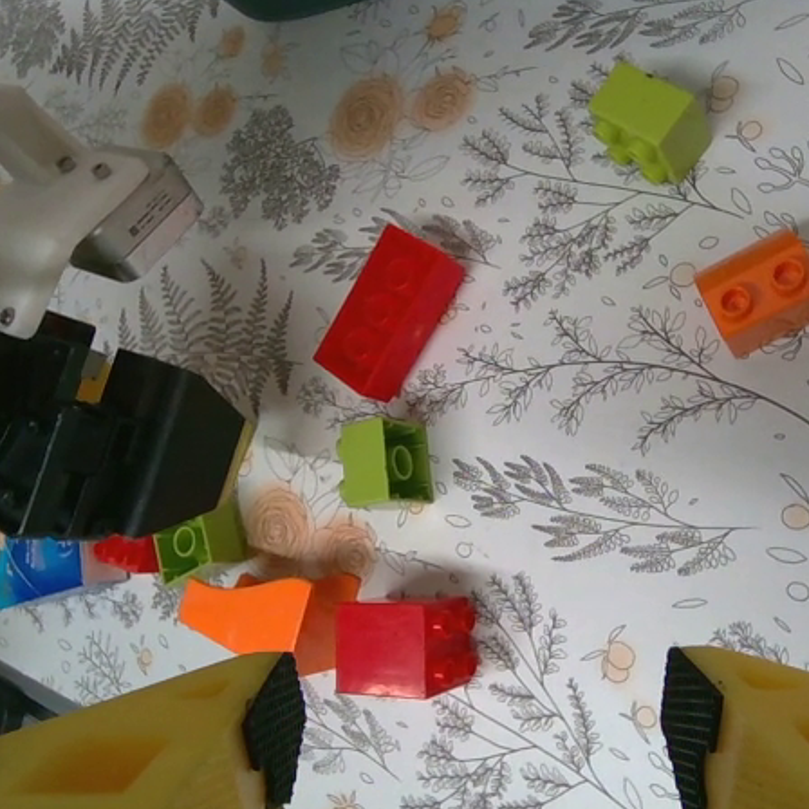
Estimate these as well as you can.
<question>If the gripper swept sideways toward the green lego at (x=652, y=125), which of its sides, left or right, would the gripper reach first, as seen from the camera?</question>
<answer>left</answer>
<question>Would nudging the orange lego at (x=764, y=291) a little to the right in the camera's view make the gap between the orange lego at (x=764, y=291) and the gripper smaller or larger?</question>
<answer>larger</answer>
<question>If air were blown at the green lego at (x=652, y=125) from the photo's middle outward, which way would the green lego at (x=652, y=125) be pushed, left or right?</question>
<answer>right</answer>
